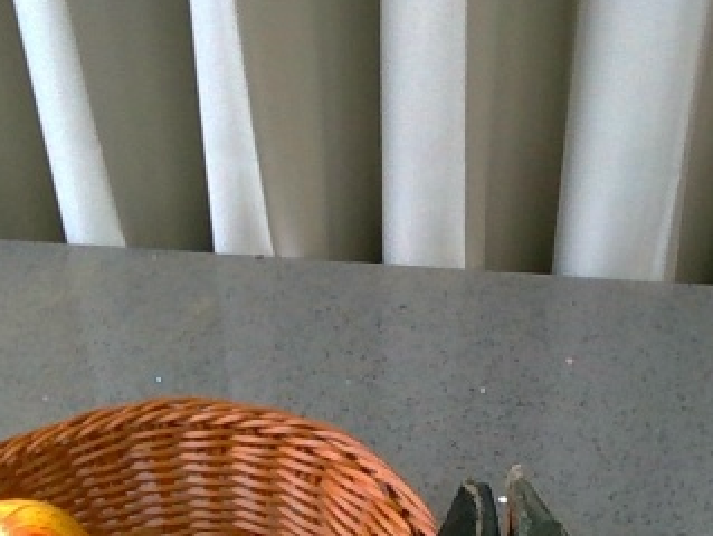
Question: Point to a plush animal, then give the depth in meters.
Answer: Not found.

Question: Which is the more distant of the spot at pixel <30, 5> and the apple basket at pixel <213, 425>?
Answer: The spot at pixel <30, 5>.

